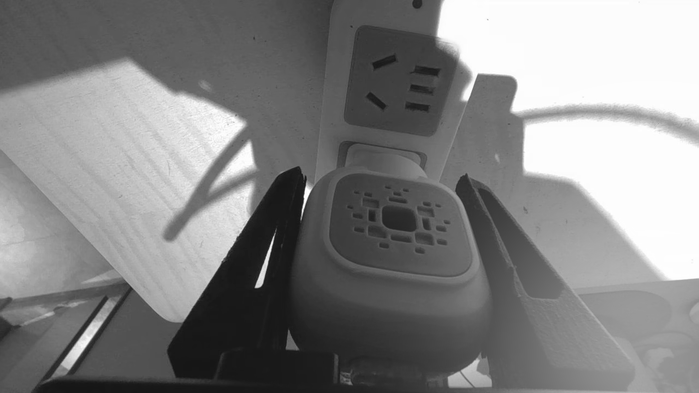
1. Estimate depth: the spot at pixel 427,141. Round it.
5 inches
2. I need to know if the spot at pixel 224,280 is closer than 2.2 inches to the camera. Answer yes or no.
no
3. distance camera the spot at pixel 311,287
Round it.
3 inches
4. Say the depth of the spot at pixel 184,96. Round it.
6 inches
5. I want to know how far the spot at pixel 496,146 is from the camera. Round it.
7 inches
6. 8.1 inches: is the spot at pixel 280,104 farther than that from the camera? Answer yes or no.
no
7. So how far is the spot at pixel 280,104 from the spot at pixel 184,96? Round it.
2 inches
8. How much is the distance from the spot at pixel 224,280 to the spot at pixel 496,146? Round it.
6 inches
